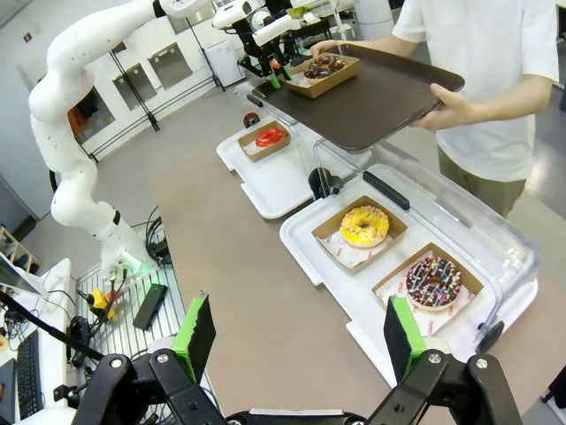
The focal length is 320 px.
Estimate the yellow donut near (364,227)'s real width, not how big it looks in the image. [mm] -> roughly 93 mm
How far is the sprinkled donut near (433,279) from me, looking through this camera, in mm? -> roughly 472 mm
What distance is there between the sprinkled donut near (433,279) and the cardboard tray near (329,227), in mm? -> roughly 241 mm
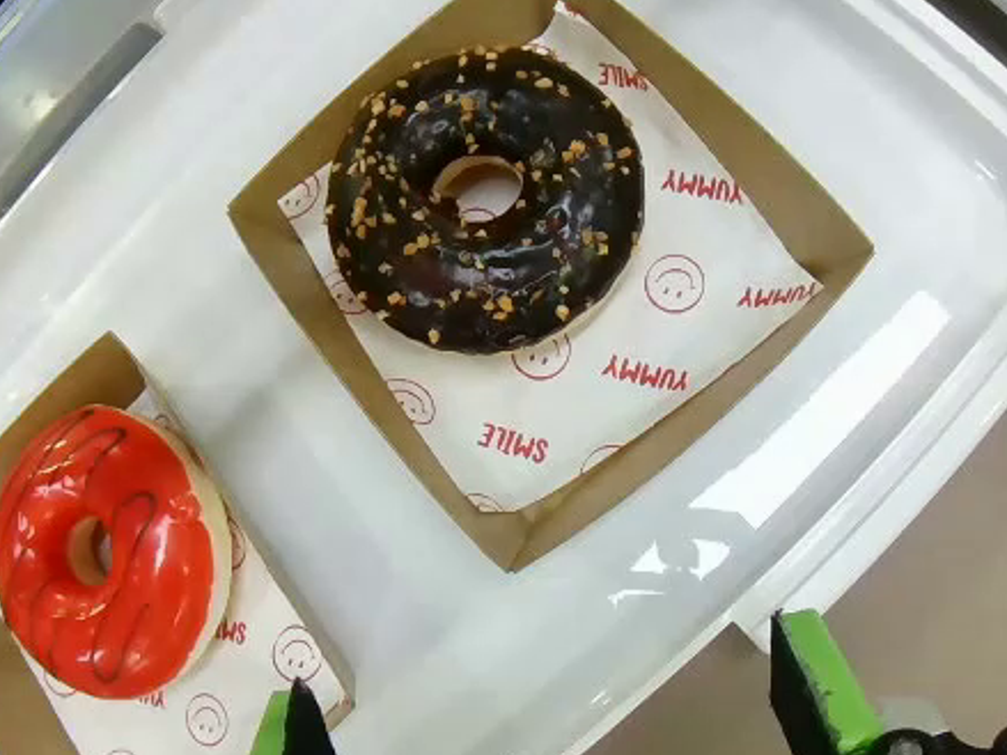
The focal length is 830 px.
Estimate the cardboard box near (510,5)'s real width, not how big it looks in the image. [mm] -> roughly 139 mm
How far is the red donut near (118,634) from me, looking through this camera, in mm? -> roughly 237 mm
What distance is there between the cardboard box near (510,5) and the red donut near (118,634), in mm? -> roughly 233 mm
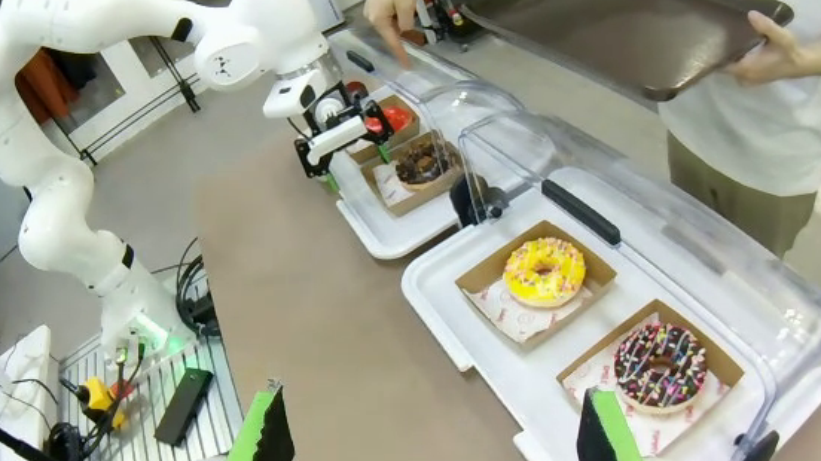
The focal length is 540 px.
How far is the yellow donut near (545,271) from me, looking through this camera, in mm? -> roughly 609 mm
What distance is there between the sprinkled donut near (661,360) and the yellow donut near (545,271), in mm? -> roughly 181 mm
